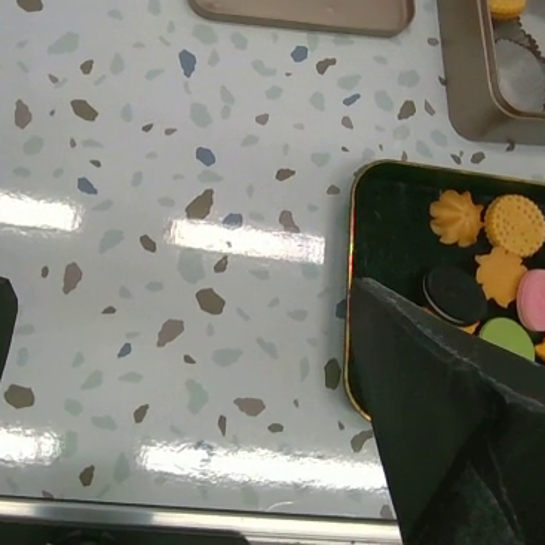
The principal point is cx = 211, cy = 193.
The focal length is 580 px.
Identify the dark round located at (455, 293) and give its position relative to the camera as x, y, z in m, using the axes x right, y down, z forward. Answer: 0.168, 0.069, 0.396
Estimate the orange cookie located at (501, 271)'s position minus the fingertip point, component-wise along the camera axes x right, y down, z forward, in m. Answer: 0.218, 0.032, 0.268
